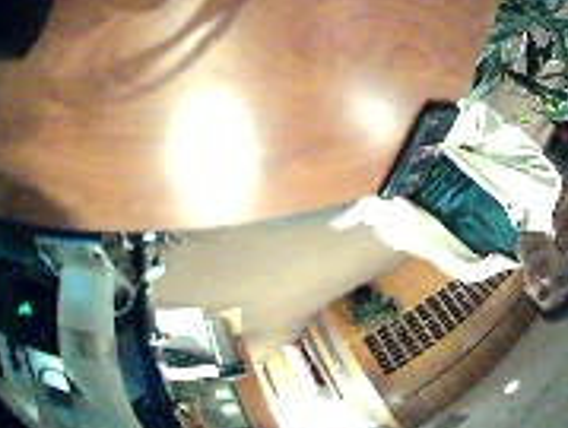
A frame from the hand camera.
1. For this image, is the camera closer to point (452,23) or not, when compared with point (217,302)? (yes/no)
yes
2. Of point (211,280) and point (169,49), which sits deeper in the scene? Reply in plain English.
Point (211,280), I'd say.
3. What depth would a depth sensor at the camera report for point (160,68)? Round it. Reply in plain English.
Maybe 12 centimetres.
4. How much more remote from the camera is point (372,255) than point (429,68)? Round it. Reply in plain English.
Point (372,255) is 319 centimetres farther back.
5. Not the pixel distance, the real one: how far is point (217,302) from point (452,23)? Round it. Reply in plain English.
I get 312 centimetres.
